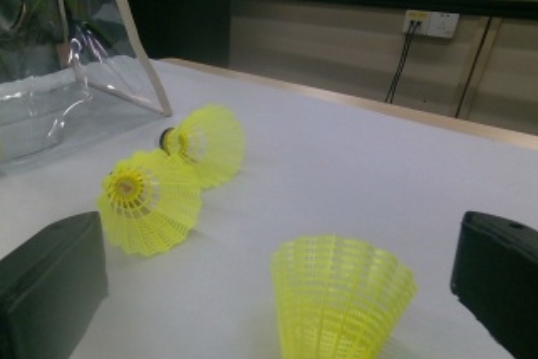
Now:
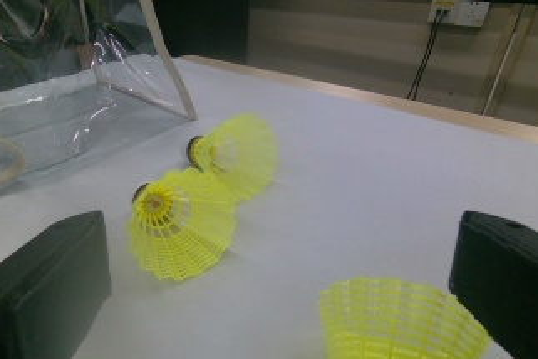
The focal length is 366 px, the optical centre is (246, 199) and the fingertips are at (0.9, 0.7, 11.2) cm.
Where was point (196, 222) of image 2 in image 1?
[165, 204]
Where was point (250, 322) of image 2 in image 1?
[212, 291]
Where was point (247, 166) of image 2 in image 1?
[216, 156]
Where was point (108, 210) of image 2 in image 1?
[83, 196]
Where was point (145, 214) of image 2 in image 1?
[117, 197]
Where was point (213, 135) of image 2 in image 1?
[184, 126]
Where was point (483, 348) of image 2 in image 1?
[407, 296]
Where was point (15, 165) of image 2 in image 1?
out of view
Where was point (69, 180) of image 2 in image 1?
[45, 169]
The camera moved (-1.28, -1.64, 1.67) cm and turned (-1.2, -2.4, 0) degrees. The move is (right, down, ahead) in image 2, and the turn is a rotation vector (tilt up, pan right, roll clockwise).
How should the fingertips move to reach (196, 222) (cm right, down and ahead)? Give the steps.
Same point in image 1: (165, 204)
Lens distortion: small
With the camera's turn undone = (165, 204) rotated by (1.2, 2.4, 0) degrees = (181, 196)
Shift in y = 196 - 222 = -26 px
Pixels from centre = 196 - 199 = -3 px
Depth = (focal length * move down - pixels from centre * move ahead) / shift = (366 * (-1.64) - (-3) * 1.67) / (-26) = (-600.24 - (-5.01)) / (-26) = -595.23 / (-26) = 22.9 cm
Right of the camera = (x - centre x) * depth / focal length = (196 - 246) * 22.9 / 366 = -3.1 cm
Down from the camera = (y - centre y) * depth / focal length = (222 - 199) * 22.9 / 366 = 1.4 cm
From the fingertips = (right, down, depth) - fingertips = (-3.1, 1.4, 22.9) - (0.9, 0.7, 11.2) = (-4.0, 0.7, 11.7) cm
Would closing now pinch that exact spot? no
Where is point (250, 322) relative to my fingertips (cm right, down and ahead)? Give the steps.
Same point in image 1: (212, 291)
Lens distortion: small
With the camera's turn undone = (212, 291) rotated by (1.2, 2.4, 0) degrees = (228, 283)
Shift in y = 283 - 322 = -39 px
Pixels from centre = 283 - 199 = 84 px
Depth = (focal length * move down - pixels from centre * move ahead) / shift = (366 * (-1.64) - 84 * 1.67) / (-39) = (-600.24 - 140.28) / (-39) = -740.52 / (-39) = 19.0 cm
Right of the camera = (x - centre x) * depth / focal length = (250 - 246) * 19.0 / 366 = 0.2 cm
Down from the camera = (y - centre y) * depth / focal length = (322 - 199) * 19.0 / 366 = 6.4 cm
From the fingertips = (right, down, depth) - fingertips = (0.2, 6.4, 19.0) - (0.9, 0.7, 11.2) = (-0.7, 5.7, 7.8) cm
Would closing now pinch that exact spot? no
